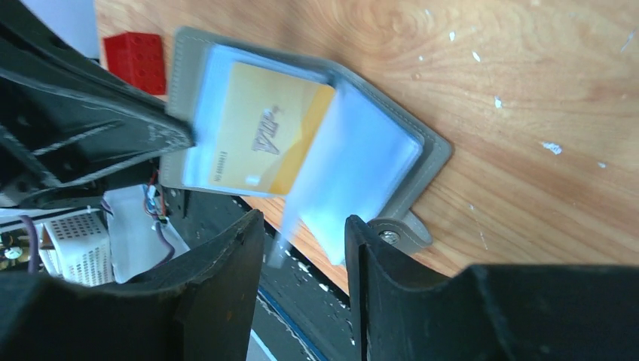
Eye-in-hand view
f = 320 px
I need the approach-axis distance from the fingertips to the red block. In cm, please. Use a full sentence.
Along the tool axis, the red block sits beyond the tool tip by 22.9 cm.

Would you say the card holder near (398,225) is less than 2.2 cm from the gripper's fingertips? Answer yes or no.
no

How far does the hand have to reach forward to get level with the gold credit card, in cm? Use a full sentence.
For the fingertips to be even with the gold credit card, the arm must advance 5.4 cm.

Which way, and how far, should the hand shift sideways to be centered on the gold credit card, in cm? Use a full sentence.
Centering the tool tip on the gold credit card calls for a sideways translation of 1.5 cm left.

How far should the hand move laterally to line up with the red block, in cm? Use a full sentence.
In the left-right direction, the red block is displaced from the claw by 18.3 cm left.

